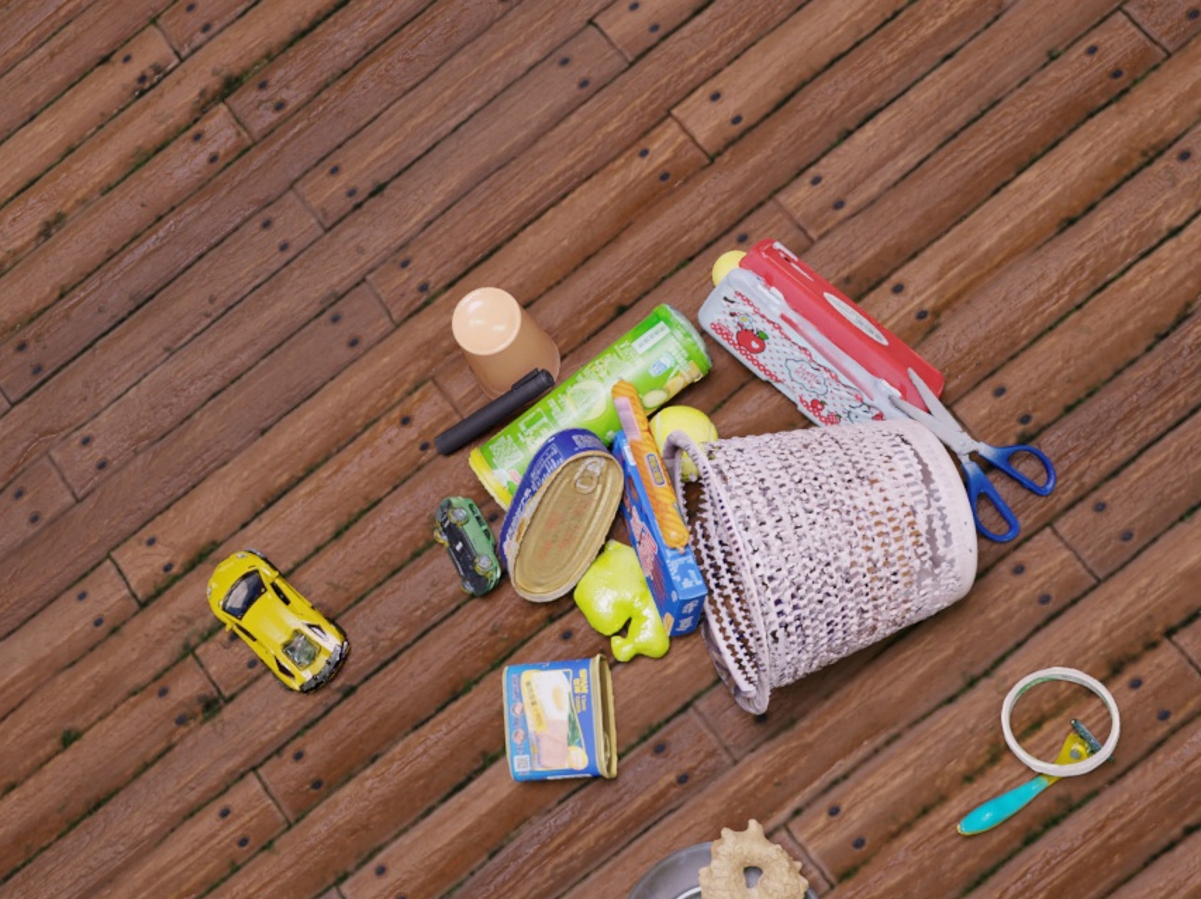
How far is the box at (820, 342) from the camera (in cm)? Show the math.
Opposite edges: (726, 253), (921, 411)
Actual size parallel to the image plane ≈ 21.0 cm
Size in the image = √((921 - 726)² + (411 - 253)²) = 251 px
Focal length ≈ 1290 px
Distance from the camera = focal length × actual size / size in the image = 1290 × 21.0 / 251 = 107.9 cm
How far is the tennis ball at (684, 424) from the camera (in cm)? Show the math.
Opposite edges: (652, 416), (697, 480)
Actual size parallel to the image plane ≈ 6.7 cm
Size in the image = √((697 - 652)² + (480 - 416)²) = 78 px
Distance from the camera = focal length × actual size / size in the image = 1290 × 6.7 / 78 = 110.8 cm
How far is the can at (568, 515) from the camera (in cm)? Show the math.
Opposite edges: (595, 434), (520, 597)
Actual size parallel to the image plane ≈ 15.0 cm
Size in the image = √((595 - 520)² + (597 - 434)²) = 179 px
Distance from the camera = focal length × actual size / size in the image = 1290 × 15.0 / 179 = 108.1 cm
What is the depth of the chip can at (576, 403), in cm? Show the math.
Opposite edges: (487, 491), (695, 329)
Actual size parallel to the image plane ≈ 22.6 cm
Size in the image = √((695 - 487)² + (491 - 329)²) = 264 px
Distance from the camera = focal length × actual size / size in the image = 1290 × 22.6 / 264 = 110.4 cm
